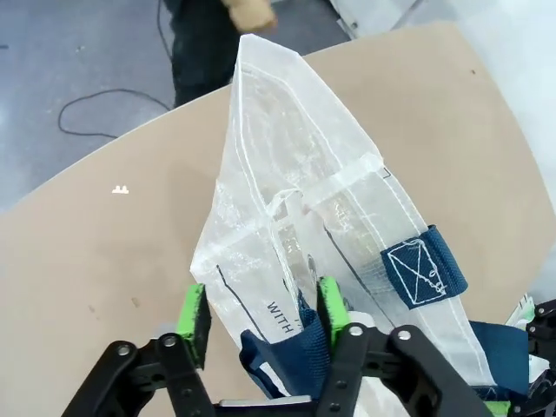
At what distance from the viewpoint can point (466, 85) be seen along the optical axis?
0.538 meters

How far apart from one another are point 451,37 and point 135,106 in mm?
1224

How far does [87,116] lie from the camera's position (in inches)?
46.35

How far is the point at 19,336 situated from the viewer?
0.289 m

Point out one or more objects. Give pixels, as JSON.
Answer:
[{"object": "navy strap", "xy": [291, 352]}]

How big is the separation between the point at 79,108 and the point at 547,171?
83.78 inches

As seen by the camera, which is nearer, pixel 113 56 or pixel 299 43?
pixel 113 56

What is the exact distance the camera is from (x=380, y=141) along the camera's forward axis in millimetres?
454

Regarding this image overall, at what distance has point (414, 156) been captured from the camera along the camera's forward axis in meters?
0.465

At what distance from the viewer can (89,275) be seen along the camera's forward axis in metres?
0.329

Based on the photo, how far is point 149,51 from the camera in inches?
50.78

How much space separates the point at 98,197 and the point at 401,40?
0.580 metres

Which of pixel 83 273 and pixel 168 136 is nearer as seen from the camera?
pixel 83 273

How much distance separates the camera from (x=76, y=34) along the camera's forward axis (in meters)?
1.218

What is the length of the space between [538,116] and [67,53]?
2.209 m

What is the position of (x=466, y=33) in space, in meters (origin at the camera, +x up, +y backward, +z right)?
(0.791, -1.050, 0.830)

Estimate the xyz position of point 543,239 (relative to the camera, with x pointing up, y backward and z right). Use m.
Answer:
(-0.060, -0.534, 0.606)

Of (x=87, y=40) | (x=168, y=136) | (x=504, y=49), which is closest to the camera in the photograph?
(x=168, y=136)
